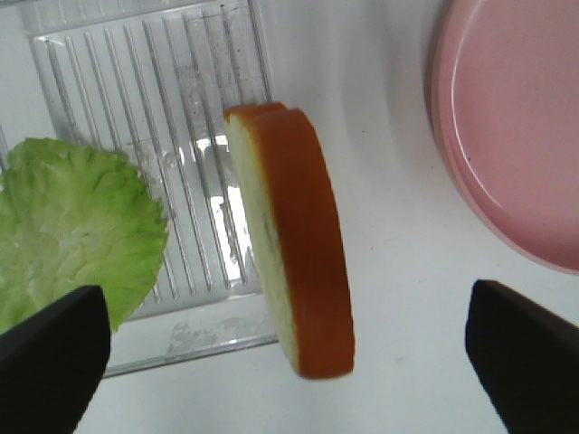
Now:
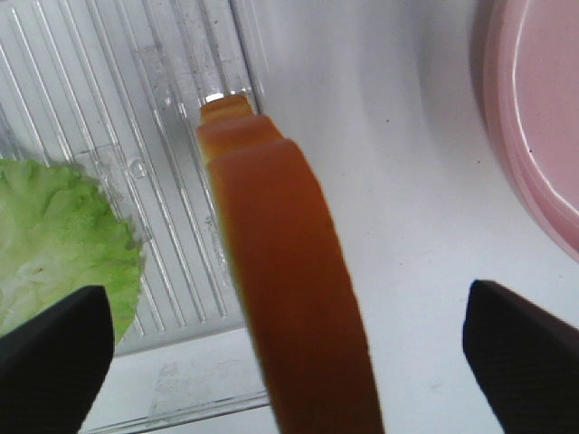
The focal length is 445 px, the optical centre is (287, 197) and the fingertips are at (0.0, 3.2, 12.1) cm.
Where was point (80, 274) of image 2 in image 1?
[116, 242]
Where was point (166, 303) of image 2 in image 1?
[181, 273]
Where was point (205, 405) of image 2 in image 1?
[213, 346]
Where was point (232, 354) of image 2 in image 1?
[234, 314]
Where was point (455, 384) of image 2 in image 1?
[416, 358]
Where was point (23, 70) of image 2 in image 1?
[90, 78]
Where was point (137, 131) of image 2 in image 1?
[172, 130]
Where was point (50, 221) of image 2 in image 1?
[98, 196]
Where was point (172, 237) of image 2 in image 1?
[191, 217]
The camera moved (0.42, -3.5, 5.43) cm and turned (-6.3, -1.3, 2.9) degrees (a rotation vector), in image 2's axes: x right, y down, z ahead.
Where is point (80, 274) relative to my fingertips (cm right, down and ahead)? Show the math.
Match in image 1: (116, 242)
Lens distortion: small
Without the rotation = (116, 242) rotated by (6.3, 1.3, -2.9) degrees = (130, 201)
Parallax in y = 201 − 274 = -73 px
Pixels from centre = 201 − 197 = 4 px
Depth = (focal length × move down − pixels from centre × move ahead) ÷ parallax = (445 × (-3.5) − 4 × 5.43) ÷ (-73) = (-1557.5 − 21.72) ÷ (-73) = -1579.22 ÷ (-73) = 21.6 cm
Right of the camera = (x − centre x) × depth ÷ focal length = (80 − 287) × 21.6 ÷ 445 = -10.0 cm
Down from the camera = (y − centre y) × depth ÷ focal length = (274 − 197) × 21.6 ÷ 445 = 3.7 cm
Offset = (right, down, depth) − fingertips = (-10.0, 3.7, 21.6) − (0.0, 3.2, 12.1) = (-10.0, 0.5, 9.5) cm
Would the fingertips close on that exact spot? no
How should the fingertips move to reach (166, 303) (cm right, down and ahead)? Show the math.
Match in image 1: (181, 273)
Lens distortion: small
Without the rotation = (181, 273) rotated by (6.3, 1.3, -2.9) degrees = (196, 228)
Parallax in y = 228 − 303 = -75 px
Pixels from centre = 228 − 197 = 31 px
Depth = (focal length × move down − pixels from centre × move ahead) ÷ parallax = (445 × (-3.5) − 31 × 5.43) ÷ (-75) = (-1557.5 − 168.33) ÷ (-75) = -1725.83 ÷ (-75) = 23.0 cm
Right of the camera = (x − centre x) × depth ÷ focal length = (166 − 287) × 23.0 ÷ 445 = -6.3 cm
Down from the camera = (y − centre y) × depth ÷ focal length = (303 − 197) × 23.0 ÷ 445 = 5.5 cm
Offset = (right, down, depth) − fingertips = (-6.3, 5.5, 23.0) − (0.0, 3.2, 12.1) = (-6.3, 2.3, 10.9) cm
Would the fingertips close on that exact spot? no
